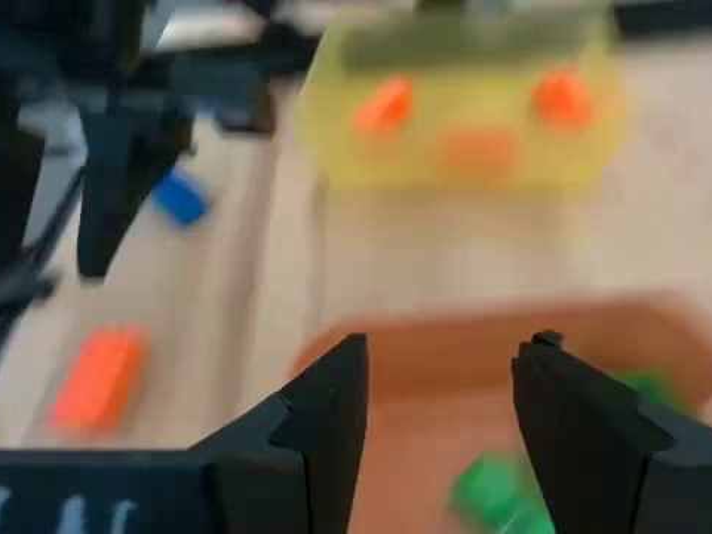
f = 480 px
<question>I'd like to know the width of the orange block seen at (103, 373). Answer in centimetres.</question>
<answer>3.9</answer>
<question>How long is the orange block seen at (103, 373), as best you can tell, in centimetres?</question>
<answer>6.7</answer>
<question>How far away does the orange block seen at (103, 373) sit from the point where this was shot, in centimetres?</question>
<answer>30.1</answer>
